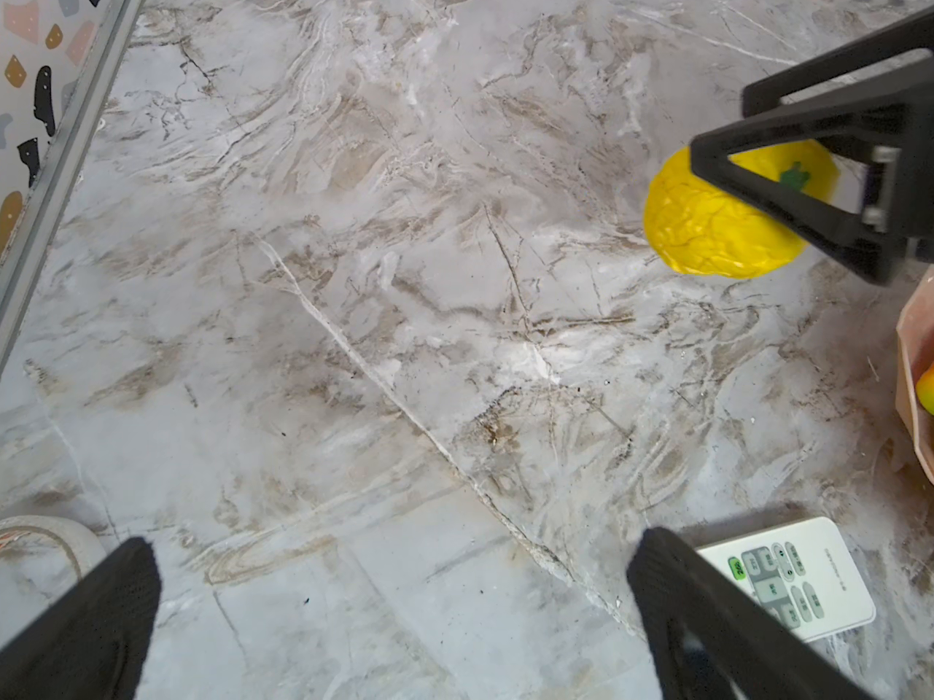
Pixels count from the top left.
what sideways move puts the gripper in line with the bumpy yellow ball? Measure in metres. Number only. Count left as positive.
-0.151
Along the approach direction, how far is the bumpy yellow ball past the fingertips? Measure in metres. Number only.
0.150
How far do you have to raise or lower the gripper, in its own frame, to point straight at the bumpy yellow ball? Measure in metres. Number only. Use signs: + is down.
-0.005
